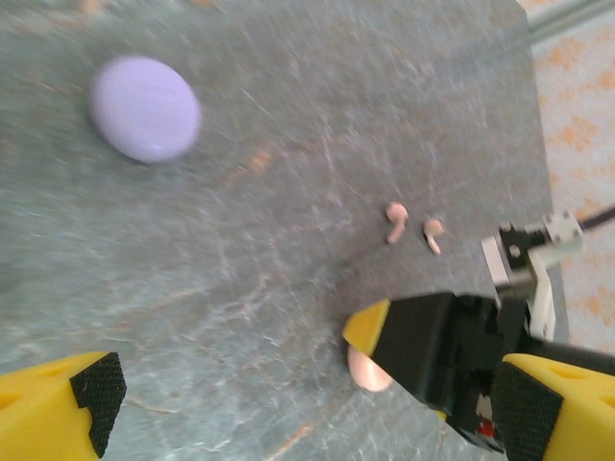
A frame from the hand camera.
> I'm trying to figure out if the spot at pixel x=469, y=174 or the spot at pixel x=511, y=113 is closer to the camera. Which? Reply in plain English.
the spot at pixel x=469, y=174
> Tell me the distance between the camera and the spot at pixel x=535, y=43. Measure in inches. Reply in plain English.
Somewhere near 26.4 inches.
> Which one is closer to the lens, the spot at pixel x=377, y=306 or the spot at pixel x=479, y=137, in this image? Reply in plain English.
That would be the spot at pixel x=377, y=306.
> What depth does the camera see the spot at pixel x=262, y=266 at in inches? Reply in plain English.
Somewhere near 8.9 inches.
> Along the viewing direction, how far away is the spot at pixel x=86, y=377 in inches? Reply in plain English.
3.1 inches.
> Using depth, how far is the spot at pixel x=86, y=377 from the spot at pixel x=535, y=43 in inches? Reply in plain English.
My estimate is 33.0 inches.
